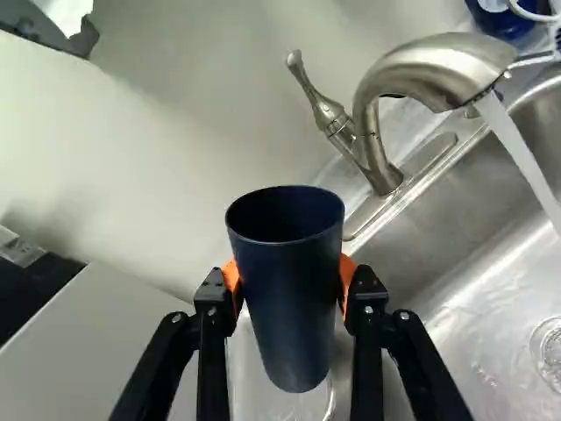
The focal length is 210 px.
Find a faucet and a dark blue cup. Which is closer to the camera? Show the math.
Faucet: at (444, 70), depth ≈ 13.4 cm
Dark blue cup: at (285, 228), depth ≈ 16.9 cm
Depths: 13.4 < 16.9
Closer to the camera: faucet
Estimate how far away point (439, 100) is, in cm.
14.2
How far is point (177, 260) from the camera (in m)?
0.504
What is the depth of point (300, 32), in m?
0.356
